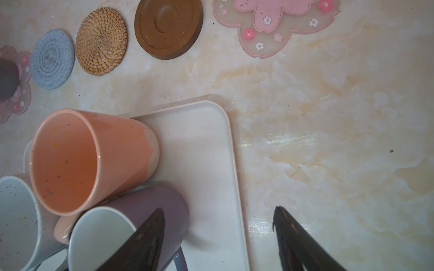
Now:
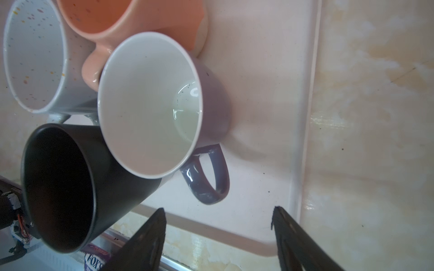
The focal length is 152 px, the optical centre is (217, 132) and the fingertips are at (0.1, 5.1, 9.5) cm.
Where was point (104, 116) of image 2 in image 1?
[73, 269]
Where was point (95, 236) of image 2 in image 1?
out of view
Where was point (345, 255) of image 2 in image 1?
out of view
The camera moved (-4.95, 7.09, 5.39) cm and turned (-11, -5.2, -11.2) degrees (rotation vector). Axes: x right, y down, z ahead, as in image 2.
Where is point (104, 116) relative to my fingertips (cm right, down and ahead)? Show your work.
In image 1: (73, 269)
Lens distortion: small, but non-square pixels can throw off triangulation
Depth by eye ≈ 11.3 cm
Right of the camera = (x - centre x) × depth / focal length = (104 - 217) × 11.3 / 152 = -8.4 cm
Down from the camera = (y - centre y) × depth / focal length = (116 - 132) × 11.3 / 152 = -1.2 cm
Offset = (right, down, depth) - fingertips = (-8.4, -1.2, 11.3) - (0.1, 5.1, 9.5) = (-8.5, -6.3, 1.8) cm
Between the fingers? no
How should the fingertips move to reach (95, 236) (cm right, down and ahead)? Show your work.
In image 1: out of view, so can't triangulate
Depth by eye ≈ 10.0 cm
Right of the camera ≈ -8.0 cm
Down from the camera ≈ 6.4 cm
Offset = (right, down, depth) - fingertips = (-8.0, 6.4, 10.0) - (0.1, 5.1, 9.5) = (-8.1, 1.3, 0.5) cm
Between the fingers? no
